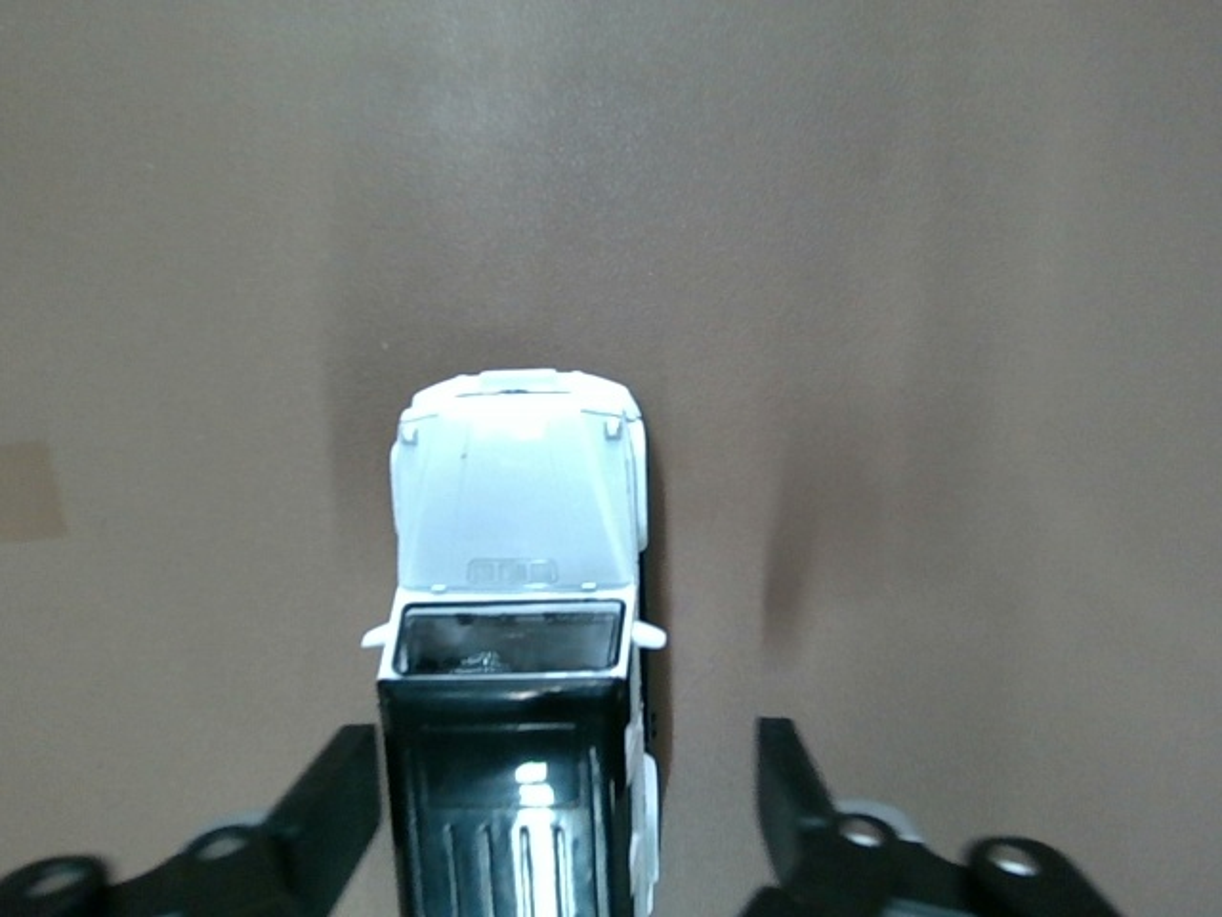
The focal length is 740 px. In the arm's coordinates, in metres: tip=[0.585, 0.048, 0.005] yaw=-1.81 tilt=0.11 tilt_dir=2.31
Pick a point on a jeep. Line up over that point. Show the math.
Jeep: pixel (518, 518)
Where the gripper would land: (570, 746)
Error right in the image ≈ -0.006 m
Error up in the image ≈ 0.056 m
Image right, in the arm's axes = (cos(yaw), sin(yaw)) = (cos(-1.81), sin(-1.81)) = (-0.237, -0.972)
Image up, in the arm's axes = (-sin(yaw), cos(yaw)) = (0.972, -0.237)
Move = error right × image right + error up × image up = -0.006 × (-0.237, -0.972) + 0.056 × (0.972, -0.237) = (0.056, -0.007) m
Goal = tip + move = (0.585, 0.048) + (0.056, -0.007) = (0.641, 0.041) m
Length of the move = √(0.056² + (-0.007)²) = 0.056 m
Lined up before the move (within 0.02 m)? 0.056 ≥ 0.02, so no
